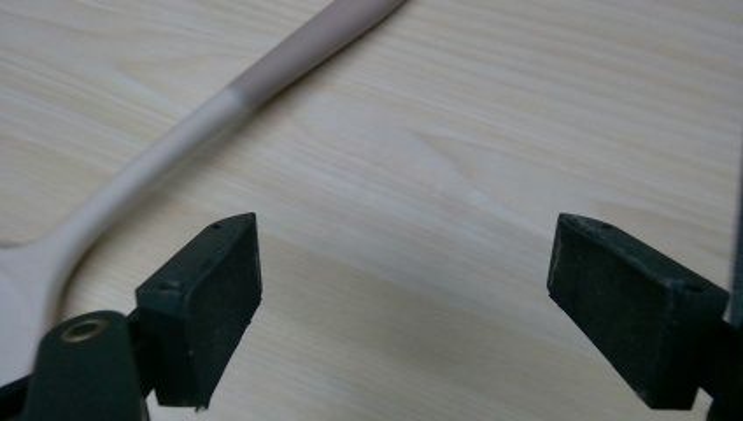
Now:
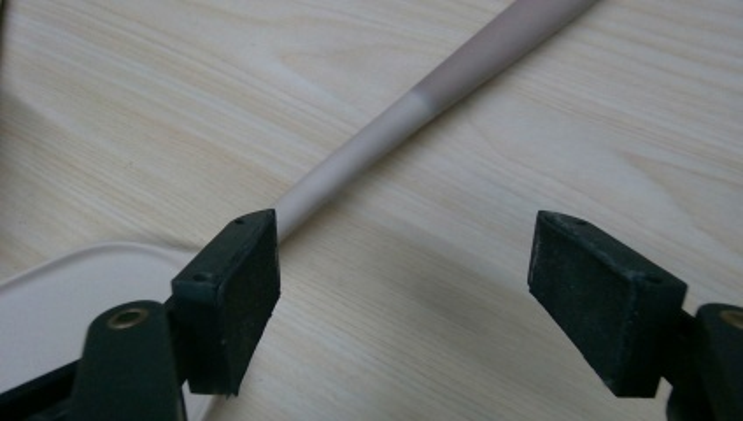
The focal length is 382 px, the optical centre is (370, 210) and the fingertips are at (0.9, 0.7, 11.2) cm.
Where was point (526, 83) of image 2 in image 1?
[335, 79]
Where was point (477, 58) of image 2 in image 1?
[287, 58]
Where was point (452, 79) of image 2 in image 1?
[265, 76]
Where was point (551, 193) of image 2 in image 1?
[357, 170]
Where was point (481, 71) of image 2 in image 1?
[291, 69]
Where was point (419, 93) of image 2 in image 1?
[234, 88]
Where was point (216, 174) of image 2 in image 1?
[47, 175]
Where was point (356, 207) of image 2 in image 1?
[186, 195]
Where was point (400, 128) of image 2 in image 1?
[216, 118]
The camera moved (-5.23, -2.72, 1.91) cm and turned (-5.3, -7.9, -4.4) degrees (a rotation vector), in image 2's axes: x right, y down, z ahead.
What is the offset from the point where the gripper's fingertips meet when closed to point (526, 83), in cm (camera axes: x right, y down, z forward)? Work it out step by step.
In image 1: (335, 79)
Lens distortion: small
With the camera's turn undone = (335, 79) rotated by (5.3, 7.9, 4.4) degrees = (399, 38)
Parallax in x = 399 - 526 = -127 px
Pixels from centre = 399 - 370 = 29 px
Depth = (focal length * move right - pixels from centre * move ahead) / parallax = (382 * (-5.23) - 29 * 1.91) / (-127) = (-1997.86 - 55.39) / (-127) = -2053.25 / (-127) = 16.2 cm
Right of the camera = (x - centre x) * depth / focal length = (526 - 370) * 16.2 / 382 = 6.6 cm
Down from the camera = (y - centre y) * depth / focal length = (83 - 210) * 16.2 / 382 = -5.4 cm
From the fingertips = (right, down, depth) - fingertips = (6.6, -5.4, 16.2) - (0.9, 0.7, 11.2) = (5.7, -6.1, 5.0) cm
Between the fingers? no
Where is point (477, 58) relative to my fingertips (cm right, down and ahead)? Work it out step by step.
In image 1: (287, 58)
Lens distortion: small
With the camera's turn undone = (287, 58) rotated by (5.3, 7.9, 4.4) degrees = (352, 15)
Parallax in x = 352 - 477 = -125 px
Pixels from centre = 352 - 370 = -18 px
Depth = (focal length * move right - pixels from centre * move ahead) / parallax = (382 * (-5.23) - (-18) * 1.91) / (-125) = (-1997.86 - (-34.38)) / (-125) = -1963.48 / (-125) = 15.7 cm
Right of the camera = (x - centre x) * depth / focal length = (477 - 370) * 15.7 / 382 = 4.4 cm
Down from the camera = (y - centre y) * depth / focal length = (58 - 210) * 15.7 / 382 = -6.2 cm
From the fingertips = (right, down, depth) - fingertips = (4.4, -6.2, 15.7) - (0.9, 0.7, 11.2) = (3.5, -6.9, 4.5) cm
Between the fingers? no
